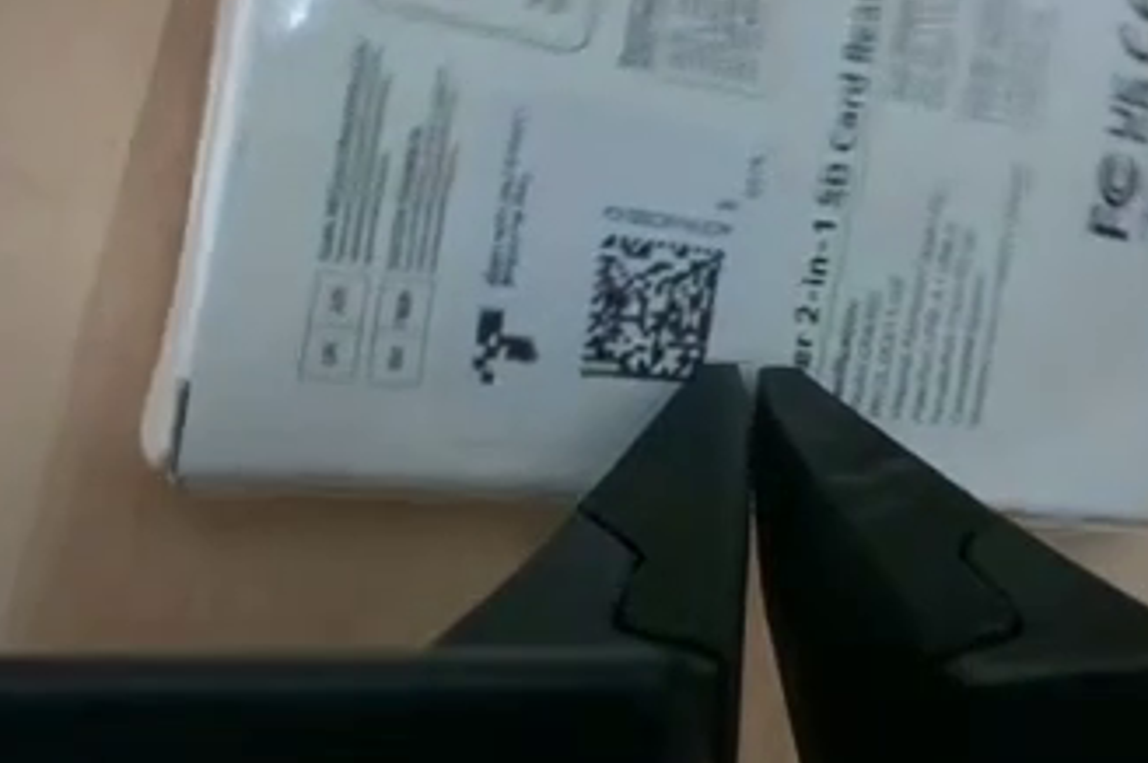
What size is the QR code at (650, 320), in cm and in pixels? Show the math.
Physical size ~ 1.2 cm
Edge pixels: (642, 377), (662, 242)
Size in the image = sqrt((662 - 642)**2 + (377 - 242)**2) = 136 px
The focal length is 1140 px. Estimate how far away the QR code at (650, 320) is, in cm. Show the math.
Distance = focal length * physical size / size in the image = 1140 * 1.2 / 136 = 10.1 cm
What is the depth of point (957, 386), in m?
0.11
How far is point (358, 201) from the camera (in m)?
0.08
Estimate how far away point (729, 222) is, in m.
0.10
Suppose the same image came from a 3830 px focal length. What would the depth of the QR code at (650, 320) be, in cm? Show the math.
Distance = focal length * physical size / size in the image = 3830 * 1.2 / 136 = 33.8 cm
